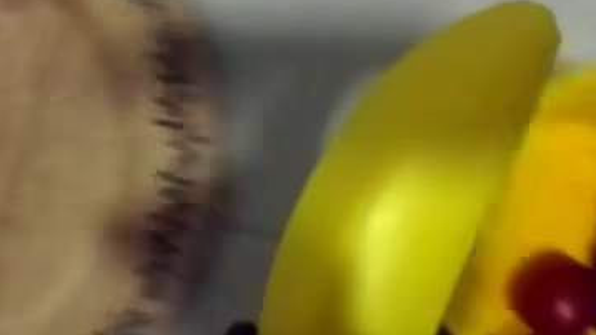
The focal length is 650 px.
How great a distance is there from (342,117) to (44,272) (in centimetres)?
18.4

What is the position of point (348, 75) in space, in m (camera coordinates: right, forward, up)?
(0.027, 0.344, 0.049)

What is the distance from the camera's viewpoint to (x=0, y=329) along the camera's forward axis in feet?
1.09

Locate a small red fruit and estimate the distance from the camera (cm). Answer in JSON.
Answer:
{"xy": [553, 292], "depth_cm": 30.8}

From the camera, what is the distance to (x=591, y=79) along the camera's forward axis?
9.52 inches

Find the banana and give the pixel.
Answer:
(392, 250)

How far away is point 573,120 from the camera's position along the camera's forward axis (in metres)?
0.34

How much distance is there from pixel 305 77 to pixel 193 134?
0.217 feet

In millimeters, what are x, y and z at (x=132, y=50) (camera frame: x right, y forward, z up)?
(-89, 335, 62)

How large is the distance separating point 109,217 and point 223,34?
0.12 metres

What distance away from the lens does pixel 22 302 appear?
1.097 feet

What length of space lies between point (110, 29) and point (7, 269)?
145 millimetres

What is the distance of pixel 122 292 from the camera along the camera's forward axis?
0.33 metres

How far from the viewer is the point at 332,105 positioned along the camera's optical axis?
343 millimetres

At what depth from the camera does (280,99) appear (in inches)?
13.50

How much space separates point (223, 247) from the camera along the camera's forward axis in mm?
341
